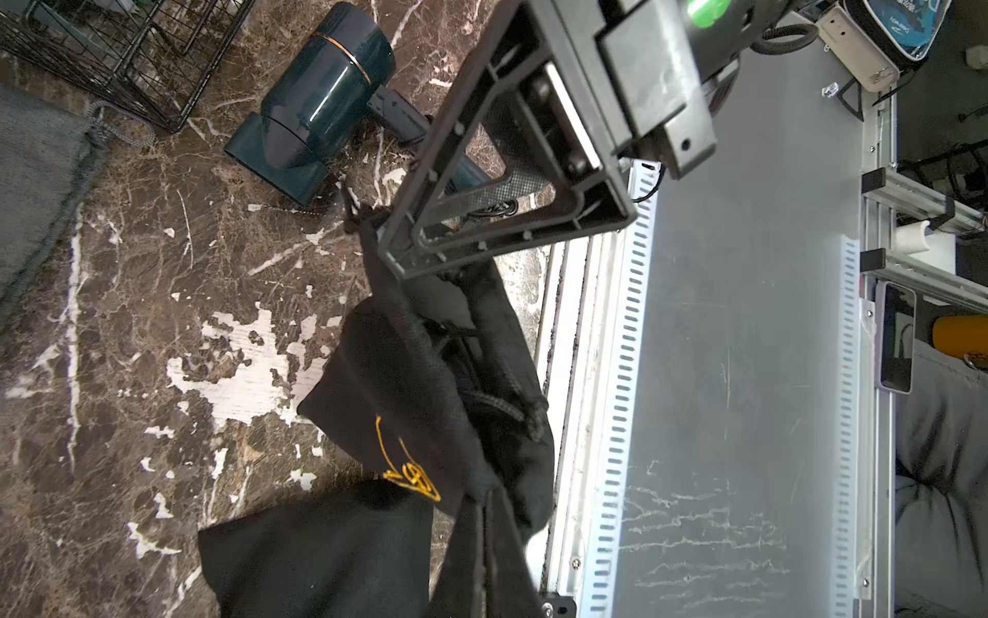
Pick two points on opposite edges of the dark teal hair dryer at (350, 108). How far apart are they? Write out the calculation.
True size ~ 15.7 cm
Opposite edges: (284, 193), (393, 53)
Size in pixels = sqrt((393 - 284)**2 + (193 - 53)**2) = 177 px
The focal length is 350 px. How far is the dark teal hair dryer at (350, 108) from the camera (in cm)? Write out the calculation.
Depth = focal length * true size / size in pixels = 350 * 15.7 / 177 = 31.0 cm
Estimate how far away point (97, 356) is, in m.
0.277
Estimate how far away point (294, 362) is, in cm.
31.5
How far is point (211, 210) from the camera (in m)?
0.309
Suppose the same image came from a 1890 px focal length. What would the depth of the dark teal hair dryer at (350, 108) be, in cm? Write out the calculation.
Depth = focal length * true size / size in pixels = 1890 * 15.7 / 177 = 167.6 cm
